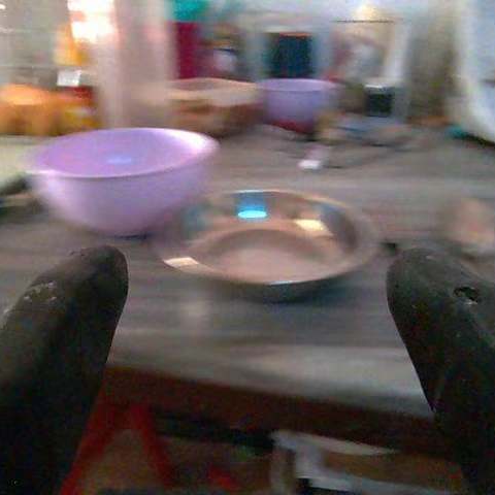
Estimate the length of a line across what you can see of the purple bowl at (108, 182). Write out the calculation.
Actual size ≈ 13.2 cm
Edges: (31, 182), (202, 182)
Size in the image = 202 - 31 = 171 px
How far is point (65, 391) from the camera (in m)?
0.07
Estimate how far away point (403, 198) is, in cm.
41.2
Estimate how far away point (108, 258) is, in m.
0.09
